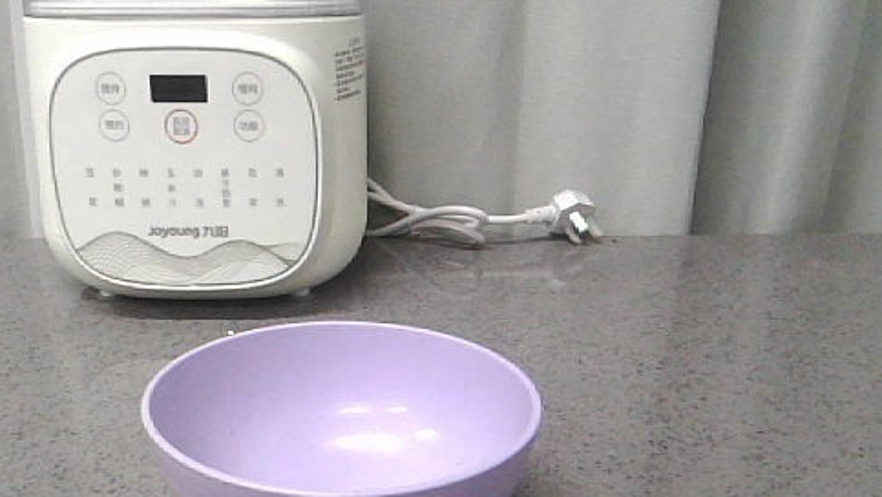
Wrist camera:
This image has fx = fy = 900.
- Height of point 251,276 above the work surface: 3.0 centimeters
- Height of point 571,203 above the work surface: 3.0 centimeters
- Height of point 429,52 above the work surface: 13.2 centimeters
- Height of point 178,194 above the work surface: 7.6 centimeters
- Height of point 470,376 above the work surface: 5.0 centimeters
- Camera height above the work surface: 18.6 centimeters
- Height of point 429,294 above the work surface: 0.0 centimeters
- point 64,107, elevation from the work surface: 12.2 centimeters
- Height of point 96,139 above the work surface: 10.5 centimeters
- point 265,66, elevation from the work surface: 14.1 centimeters
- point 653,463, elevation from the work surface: 0.0 centimeters
